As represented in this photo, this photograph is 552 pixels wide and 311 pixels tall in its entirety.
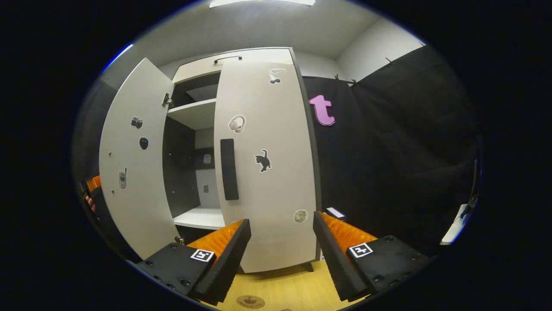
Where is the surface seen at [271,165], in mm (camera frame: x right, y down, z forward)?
(-13, 20, 348)

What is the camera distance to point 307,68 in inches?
57.71

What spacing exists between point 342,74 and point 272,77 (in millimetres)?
1896

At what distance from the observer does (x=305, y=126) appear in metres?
0.370

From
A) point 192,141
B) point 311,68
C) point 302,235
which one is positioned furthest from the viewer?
point 311,68

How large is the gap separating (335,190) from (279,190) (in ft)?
2.294

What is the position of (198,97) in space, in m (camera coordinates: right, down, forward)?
(-0.404, -0.358, 0.555)

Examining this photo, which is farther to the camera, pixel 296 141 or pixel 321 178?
pixel 321 178

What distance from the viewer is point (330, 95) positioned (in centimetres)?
95.7

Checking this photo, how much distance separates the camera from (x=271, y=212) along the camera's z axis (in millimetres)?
334

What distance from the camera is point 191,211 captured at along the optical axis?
1.626 ft

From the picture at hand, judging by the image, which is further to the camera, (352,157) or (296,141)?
(352,157)

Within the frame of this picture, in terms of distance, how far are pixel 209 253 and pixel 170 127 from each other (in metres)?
0.566

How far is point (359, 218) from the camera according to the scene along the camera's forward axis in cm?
87.7

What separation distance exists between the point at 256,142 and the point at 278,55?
423 mm

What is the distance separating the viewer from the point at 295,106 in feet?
1.227

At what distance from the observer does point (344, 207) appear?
880 mm
